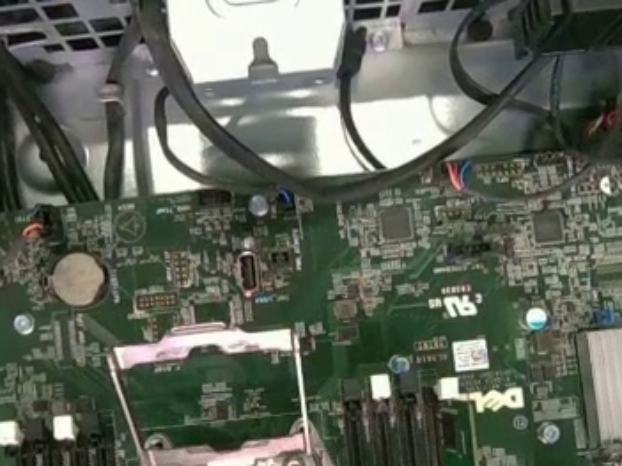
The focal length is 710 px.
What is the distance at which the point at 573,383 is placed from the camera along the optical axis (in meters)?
0.264

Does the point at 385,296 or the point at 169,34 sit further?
the point at 385,296

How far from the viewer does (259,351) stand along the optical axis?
0.858 ft

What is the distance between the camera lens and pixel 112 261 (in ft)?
0.884

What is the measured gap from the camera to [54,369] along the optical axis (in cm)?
26.2

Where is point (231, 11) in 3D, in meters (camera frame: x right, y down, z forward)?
(-0.022, -0.060, 0.199)

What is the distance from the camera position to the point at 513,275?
0.271 meters

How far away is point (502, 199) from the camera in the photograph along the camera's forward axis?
275 mm

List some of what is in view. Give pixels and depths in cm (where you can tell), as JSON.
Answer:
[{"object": "green board", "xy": [514, 289], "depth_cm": 27.0}, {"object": "cover", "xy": [199, 346]}]

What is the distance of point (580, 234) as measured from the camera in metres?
0.274

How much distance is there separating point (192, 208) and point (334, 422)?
0.098 m

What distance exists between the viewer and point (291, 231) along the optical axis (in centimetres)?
27.2

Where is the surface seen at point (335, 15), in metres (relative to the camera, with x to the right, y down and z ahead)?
(0.007, -0.059, 0.200)

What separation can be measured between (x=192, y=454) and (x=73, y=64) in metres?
0.167

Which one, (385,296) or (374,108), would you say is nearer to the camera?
(385,296)

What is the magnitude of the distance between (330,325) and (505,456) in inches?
3.26

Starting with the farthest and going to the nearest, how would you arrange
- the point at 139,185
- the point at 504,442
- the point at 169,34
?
the point at 139,185 > the point at 504,442 > the point at 169,34

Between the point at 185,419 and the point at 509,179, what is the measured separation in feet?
0.507
